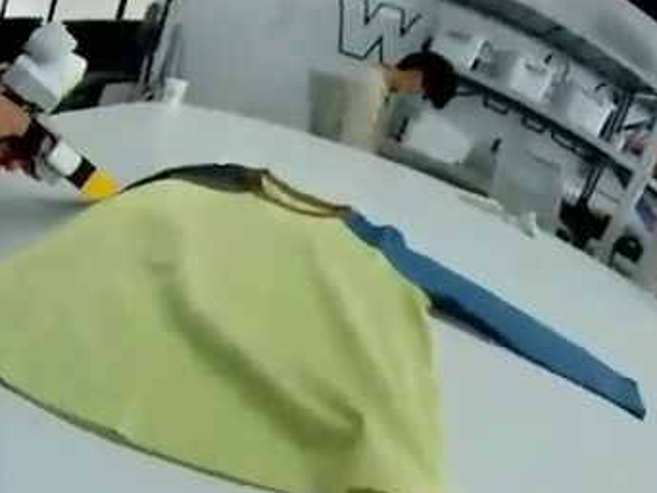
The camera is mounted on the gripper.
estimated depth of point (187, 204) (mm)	325
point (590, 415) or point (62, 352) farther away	point (590, 415)
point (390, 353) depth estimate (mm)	243
